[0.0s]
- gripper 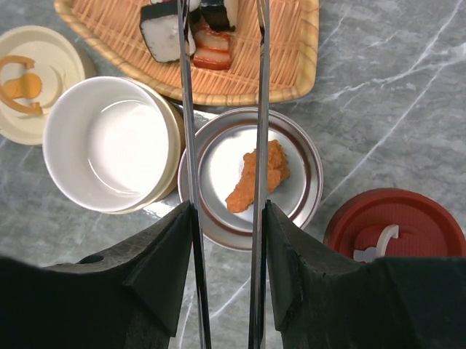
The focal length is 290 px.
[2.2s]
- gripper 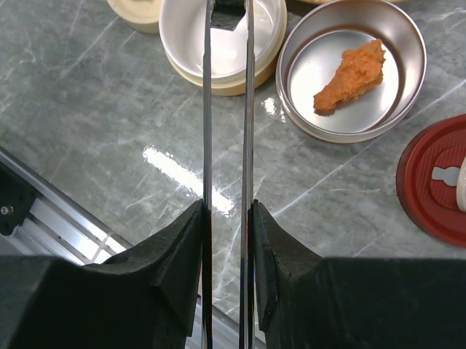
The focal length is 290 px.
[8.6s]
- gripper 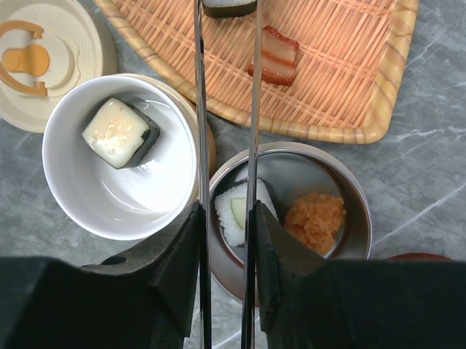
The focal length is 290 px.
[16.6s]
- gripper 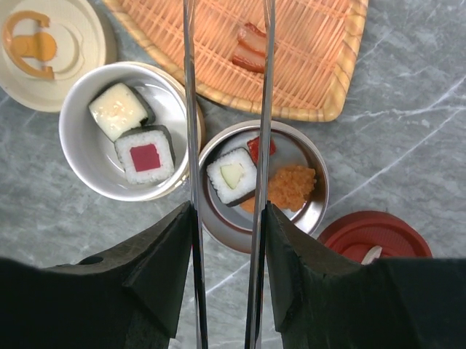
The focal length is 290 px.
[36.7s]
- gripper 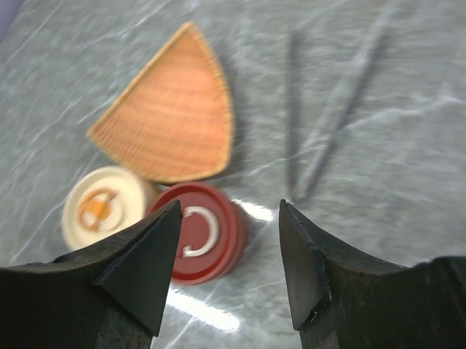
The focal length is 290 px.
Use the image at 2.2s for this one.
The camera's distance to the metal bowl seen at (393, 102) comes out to 25 centimetres.
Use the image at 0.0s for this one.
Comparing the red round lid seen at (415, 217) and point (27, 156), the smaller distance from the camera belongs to the red round lid seen at (415, 217).
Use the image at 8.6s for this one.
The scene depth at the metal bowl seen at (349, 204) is 20 centimetres.
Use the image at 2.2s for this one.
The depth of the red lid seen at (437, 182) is 24 centimetres.
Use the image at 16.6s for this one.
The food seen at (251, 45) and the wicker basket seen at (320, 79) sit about 7 centimetres from each other.
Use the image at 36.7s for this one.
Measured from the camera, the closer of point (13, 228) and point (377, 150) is point (377, 150).
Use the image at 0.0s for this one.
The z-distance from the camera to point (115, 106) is 26 centimetres.
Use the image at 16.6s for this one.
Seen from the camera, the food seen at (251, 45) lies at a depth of 25 centimetres.
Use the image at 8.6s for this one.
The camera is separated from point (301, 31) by 21 centimetres.
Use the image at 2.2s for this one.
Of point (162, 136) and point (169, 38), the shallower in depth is point (169, 38).
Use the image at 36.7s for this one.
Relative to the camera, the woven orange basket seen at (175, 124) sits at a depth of 43 centimetres.
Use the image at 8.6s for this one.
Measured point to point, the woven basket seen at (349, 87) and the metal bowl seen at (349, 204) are 8 centimetres apart.
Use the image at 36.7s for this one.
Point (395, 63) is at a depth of 38 centimetres.
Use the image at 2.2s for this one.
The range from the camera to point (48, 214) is 35 centimetres.
